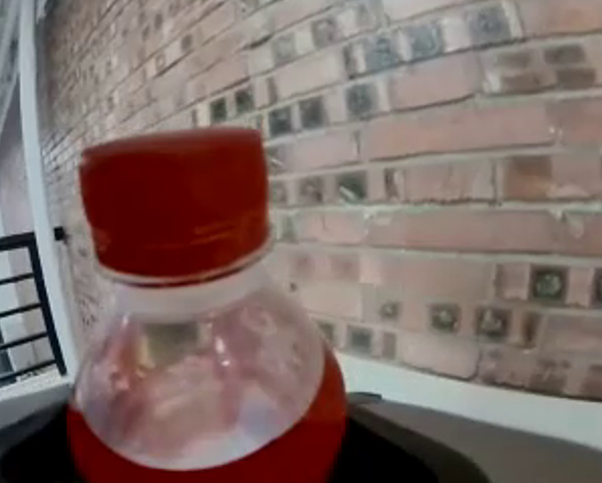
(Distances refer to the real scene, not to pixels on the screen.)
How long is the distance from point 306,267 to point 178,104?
0.471 metres

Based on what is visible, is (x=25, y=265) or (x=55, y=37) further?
(x=25, y=265)

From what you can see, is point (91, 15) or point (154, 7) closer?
point (154, 7)

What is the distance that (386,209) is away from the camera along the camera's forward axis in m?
0.437

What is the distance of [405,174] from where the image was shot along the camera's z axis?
414 mm

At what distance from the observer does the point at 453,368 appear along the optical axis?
0.421 meters

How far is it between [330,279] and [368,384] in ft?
0.621

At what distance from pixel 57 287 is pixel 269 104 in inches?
53.91

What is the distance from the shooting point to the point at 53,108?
1.161 meters

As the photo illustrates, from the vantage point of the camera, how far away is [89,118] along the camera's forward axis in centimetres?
91.5

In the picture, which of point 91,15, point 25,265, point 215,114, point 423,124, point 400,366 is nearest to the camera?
point 423,124

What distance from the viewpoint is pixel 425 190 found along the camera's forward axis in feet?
1.326

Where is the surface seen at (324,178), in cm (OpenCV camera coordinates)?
(3.8, -9.7, 47.9)

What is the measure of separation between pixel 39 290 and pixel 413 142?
1725mm

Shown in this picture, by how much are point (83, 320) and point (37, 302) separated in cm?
28.2

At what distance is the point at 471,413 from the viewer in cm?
41.3

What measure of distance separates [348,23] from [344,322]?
0.459m

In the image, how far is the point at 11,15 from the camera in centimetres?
113.3

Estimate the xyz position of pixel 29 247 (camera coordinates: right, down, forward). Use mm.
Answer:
(-1359, 41, 1150)

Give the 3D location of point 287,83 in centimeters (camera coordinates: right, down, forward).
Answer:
(-1.2, -25.9, 47.4)

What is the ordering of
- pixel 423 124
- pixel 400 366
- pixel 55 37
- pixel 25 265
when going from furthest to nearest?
1. pixel 25 265
2. pixel 55 37
3. pixel 400 366
4. pixel 423 124

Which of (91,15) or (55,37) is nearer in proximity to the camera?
(91,15)

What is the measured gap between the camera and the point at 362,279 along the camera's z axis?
47.6 cm
